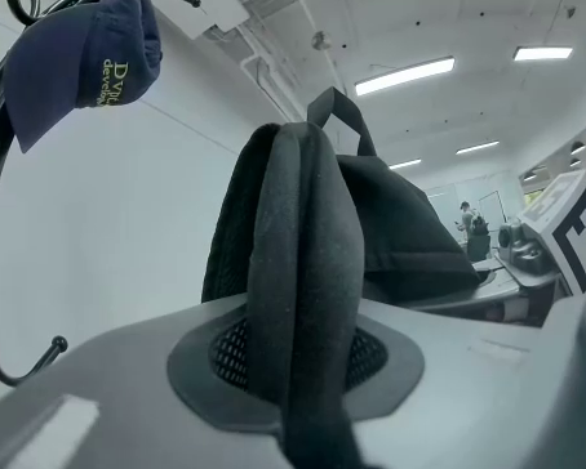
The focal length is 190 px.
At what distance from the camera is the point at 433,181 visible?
4472mm

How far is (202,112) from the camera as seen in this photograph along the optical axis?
1.28 meters

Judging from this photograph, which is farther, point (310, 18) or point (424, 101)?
point (424, 101)

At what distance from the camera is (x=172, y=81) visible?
1.00 meters

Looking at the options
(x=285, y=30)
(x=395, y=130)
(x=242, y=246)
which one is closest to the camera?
(x=242, y=246)

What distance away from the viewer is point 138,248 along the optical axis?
88.1 cm

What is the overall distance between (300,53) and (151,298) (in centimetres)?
290.4

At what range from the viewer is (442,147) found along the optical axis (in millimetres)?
4100

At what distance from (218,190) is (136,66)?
1424mm

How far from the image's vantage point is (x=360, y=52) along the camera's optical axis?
1786 mm

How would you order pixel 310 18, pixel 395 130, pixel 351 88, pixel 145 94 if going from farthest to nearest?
pixel 395 130 → pixel 351 88 → pixel 310 18 → pixel 145 94

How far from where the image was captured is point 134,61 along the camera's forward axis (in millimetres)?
112

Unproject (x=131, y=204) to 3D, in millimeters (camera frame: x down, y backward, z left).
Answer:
(-127, -842, 857)

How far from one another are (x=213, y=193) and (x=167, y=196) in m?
0.40

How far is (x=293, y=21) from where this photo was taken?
4.402 feet

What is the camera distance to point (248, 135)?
1870mm

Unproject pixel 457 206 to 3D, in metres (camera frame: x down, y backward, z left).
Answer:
(-0.535, -4.134, -4.214)

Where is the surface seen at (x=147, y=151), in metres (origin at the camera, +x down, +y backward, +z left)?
(-0.462, -0.914, 0.867)

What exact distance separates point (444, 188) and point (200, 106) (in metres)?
5.67

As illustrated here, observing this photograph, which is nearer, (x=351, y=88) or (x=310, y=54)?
(x=310, y=54)

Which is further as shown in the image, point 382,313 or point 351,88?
point 351,88

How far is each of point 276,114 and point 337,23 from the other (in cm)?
148.8

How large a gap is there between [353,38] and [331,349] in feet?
9.62
